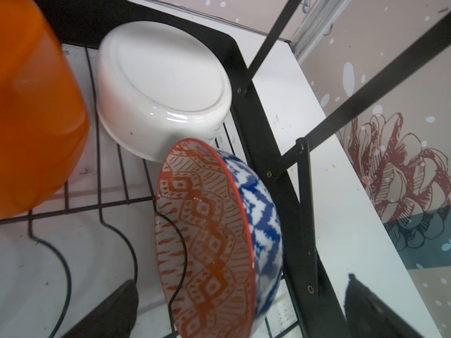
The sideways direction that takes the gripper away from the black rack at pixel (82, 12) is right.
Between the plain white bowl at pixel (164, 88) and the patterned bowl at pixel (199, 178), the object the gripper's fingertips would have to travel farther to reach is the plain white bowl.
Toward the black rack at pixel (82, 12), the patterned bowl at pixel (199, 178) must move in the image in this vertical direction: up.
